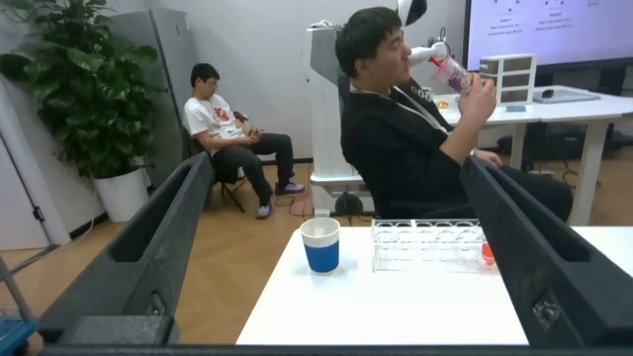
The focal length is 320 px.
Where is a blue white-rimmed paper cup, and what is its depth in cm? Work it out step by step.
Pixel: (319, 228)
Edges: (319, 218), (319, 272)
Size in pixels = 272 - 218 = 54 px
Real size: about 10.5 cm
Depth = focal length * real size / size in pixels = 320 * 10.5 / 54 = 62.2 cm
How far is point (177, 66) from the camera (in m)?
3.097
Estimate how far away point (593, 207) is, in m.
2.074
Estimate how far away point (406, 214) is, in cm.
101.4
